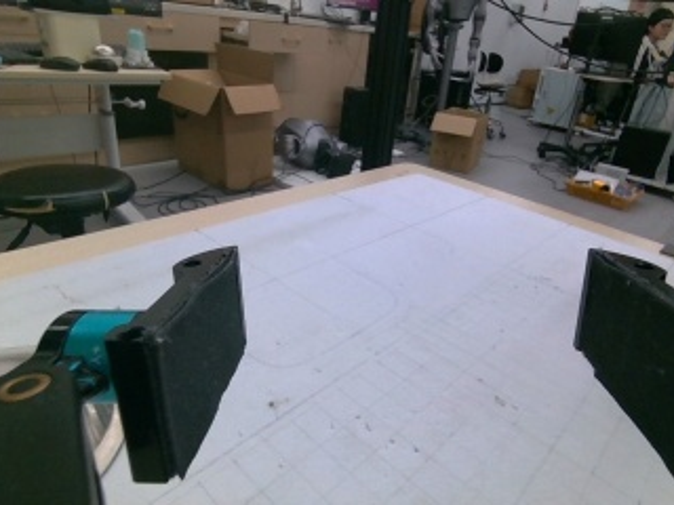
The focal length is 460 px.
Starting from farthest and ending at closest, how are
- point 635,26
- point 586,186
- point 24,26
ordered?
point 635,26 > point 586,186 > point 24,26

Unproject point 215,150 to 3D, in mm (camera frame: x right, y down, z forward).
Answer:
(-585, -497, 2264)

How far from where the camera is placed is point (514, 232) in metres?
0.554

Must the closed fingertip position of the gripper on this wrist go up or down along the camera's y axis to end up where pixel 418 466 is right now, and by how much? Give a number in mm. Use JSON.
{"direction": "down", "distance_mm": 109}

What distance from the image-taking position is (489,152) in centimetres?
351.4

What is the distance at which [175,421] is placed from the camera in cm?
6.9

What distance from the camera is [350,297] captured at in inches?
15.49

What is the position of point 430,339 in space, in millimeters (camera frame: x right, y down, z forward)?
(72, 67, 348)

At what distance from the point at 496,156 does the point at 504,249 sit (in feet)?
10.349

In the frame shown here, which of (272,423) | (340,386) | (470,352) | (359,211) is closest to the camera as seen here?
(272,423)

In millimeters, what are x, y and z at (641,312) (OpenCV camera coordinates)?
(53, 11, 76)

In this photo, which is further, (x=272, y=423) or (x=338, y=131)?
(x=338, y=131)

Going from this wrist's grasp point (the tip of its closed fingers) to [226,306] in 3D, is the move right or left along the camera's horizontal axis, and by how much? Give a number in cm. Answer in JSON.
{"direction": "left", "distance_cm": 3.8}

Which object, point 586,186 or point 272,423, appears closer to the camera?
point 272,423

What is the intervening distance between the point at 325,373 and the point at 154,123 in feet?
8.394

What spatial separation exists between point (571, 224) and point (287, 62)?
2584mm

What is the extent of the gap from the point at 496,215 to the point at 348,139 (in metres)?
2.787

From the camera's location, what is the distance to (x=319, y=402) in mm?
284

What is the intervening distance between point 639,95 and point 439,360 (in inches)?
139.12

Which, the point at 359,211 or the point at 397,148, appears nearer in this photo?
the point at 359,211

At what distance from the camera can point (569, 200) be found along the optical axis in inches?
101.15

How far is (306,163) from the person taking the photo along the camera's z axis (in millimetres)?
2597

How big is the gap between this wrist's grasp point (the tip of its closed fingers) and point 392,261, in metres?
0.347

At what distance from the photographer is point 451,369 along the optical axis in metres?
0.319

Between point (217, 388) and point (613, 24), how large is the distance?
4000mm

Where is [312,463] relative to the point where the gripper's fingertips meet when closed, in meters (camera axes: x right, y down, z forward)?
(-0.030, 0.106, 0.132)

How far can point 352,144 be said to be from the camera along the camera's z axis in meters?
3.267
